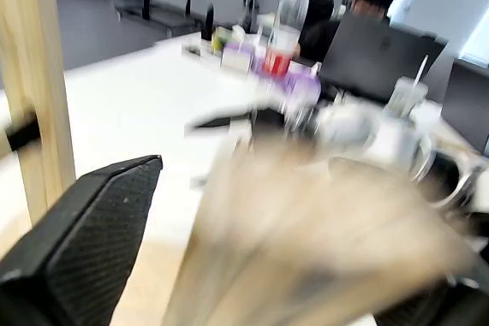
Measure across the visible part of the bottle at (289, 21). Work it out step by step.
True size ≈ 8.2 cm
Opposite edges: (275, 18), (303, 25)
Apparent size = √((303 - 275)² + (25 - 18)²) = 29 px
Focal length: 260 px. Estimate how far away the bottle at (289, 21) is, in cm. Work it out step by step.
Depth = focal length · true size / apparent size = 260 · 8.2 / 29 = 73.5 cm
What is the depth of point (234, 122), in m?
0.294
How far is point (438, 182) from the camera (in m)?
0.291
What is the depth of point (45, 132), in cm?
15.0
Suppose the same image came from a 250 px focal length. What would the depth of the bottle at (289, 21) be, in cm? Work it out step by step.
Depth = focal length · true size / apparent size = 250 · 8.2 / 29 = 70.7 cm
